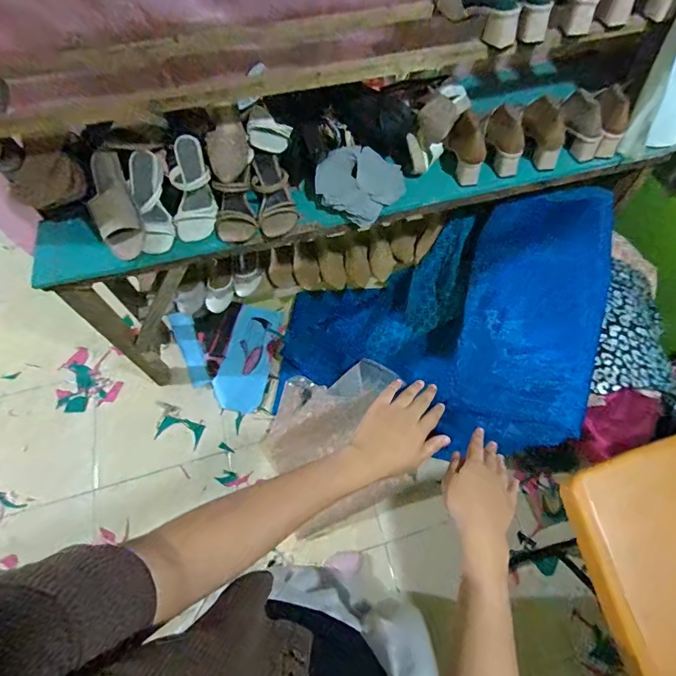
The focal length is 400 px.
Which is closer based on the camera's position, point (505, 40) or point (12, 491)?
point (505, 40)

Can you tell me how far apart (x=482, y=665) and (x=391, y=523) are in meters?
0.887

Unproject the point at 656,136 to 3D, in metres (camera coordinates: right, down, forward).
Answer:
(0.792, -0.500, 0.924)

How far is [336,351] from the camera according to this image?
1.369 meters

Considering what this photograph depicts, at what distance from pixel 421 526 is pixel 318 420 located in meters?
0.425

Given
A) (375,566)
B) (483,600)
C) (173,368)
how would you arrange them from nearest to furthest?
(483,600) < (375,566) < (173,368)

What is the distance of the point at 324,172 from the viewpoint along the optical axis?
916 millimetres

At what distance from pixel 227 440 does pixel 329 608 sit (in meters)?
0.940

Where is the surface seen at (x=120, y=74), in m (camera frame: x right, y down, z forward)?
(-0.446, -0.550, 0.904)

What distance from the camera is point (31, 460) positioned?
1339 mm

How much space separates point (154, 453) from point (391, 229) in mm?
1026

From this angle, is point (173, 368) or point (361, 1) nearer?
point (361, 1)

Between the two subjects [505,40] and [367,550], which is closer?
[505,40]

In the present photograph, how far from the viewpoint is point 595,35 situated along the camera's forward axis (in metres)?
0.766

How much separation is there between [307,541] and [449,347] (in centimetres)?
69.0

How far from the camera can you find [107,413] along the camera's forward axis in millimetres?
1401

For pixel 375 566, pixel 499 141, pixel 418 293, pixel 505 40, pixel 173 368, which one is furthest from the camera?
pixel 173 368

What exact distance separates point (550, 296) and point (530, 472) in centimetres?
57.1

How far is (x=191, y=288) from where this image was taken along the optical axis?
1.253 meters

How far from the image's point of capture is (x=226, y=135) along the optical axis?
0.877m

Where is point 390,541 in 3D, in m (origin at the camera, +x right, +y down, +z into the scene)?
(0.154, 0.583, 1.135)

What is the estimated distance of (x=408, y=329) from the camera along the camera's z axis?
1.311 meters

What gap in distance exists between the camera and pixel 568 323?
80.9cm
